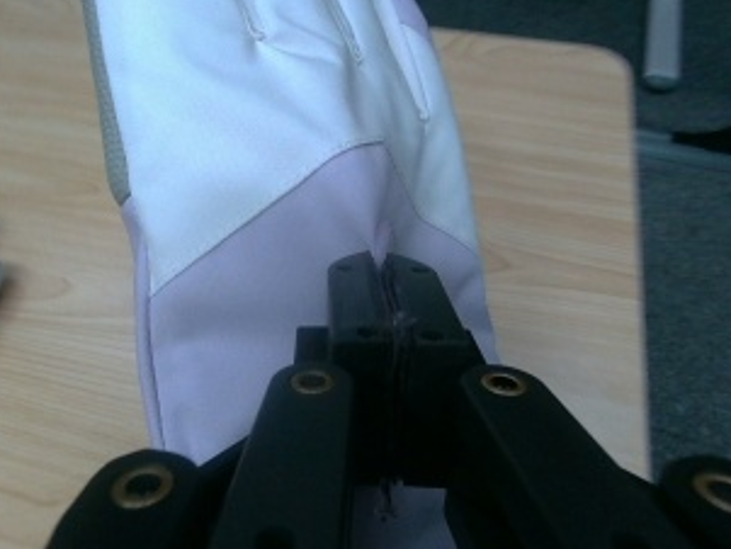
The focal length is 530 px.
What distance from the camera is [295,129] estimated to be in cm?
9.9

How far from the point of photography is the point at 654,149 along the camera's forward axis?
1.186 m

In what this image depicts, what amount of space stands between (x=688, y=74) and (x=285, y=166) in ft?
5.024

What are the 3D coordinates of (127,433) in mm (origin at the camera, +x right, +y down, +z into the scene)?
(-103, 69, 219)

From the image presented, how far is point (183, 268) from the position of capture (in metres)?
0.095

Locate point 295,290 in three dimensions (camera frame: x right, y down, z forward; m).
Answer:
(-0.013, 0.003, 0.098)

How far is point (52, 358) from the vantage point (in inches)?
9.34

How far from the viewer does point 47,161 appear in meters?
0.306

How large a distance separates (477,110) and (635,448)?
0.682ft

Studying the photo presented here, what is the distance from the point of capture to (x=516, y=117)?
0.329 meters

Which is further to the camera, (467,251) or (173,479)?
(467,251)

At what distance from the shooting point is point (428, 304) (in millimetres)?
82

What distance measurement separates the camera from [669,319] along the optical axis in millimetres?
965

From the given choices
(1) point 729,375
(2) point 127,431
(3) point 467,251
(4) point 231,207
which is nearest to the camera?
(4) point 231,207

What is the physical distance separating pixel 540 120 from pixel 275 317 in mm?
279

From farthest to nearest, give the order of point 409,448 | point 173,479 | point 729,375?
point 729,375 → point 409,448 → point 173,479

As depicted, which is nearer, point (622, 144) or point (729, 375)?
point (622, 144)

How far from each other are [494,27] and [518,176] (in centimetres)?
127.2

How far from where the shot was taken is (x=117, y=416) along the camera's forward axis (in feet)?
0.732

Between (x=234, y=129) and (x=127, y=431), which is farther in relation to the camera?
(x=127, y=431)

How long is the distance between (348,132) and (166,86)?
39 millimetres

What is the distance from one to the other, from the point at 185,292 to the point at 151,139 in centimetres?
3.2

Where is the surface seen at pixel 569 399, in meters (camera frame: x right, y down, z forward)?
(0.087, 0.054, 0.232)
